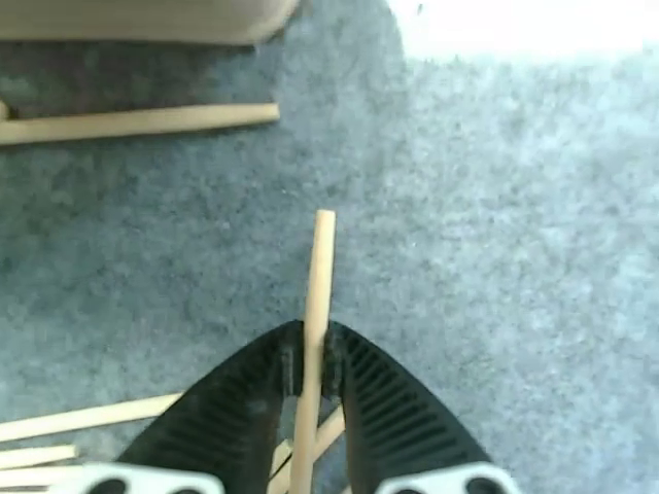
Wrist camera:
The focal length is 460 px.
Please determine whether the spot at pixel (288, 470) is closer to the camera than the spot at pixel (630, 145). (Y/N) N.
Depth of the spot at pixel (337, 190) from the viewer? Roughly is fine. 12 cm.
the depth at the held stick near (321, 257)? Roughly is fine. 12 cm.
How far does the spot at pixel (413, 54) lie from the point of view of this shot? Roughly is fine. 12 cm.
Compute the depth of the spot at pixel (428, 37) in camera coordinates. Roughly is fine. 11 cm.
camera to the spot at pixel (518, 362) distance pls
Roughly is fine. 13 cm.
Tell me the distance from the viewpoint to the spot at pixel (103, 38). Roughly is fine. 12 cm.
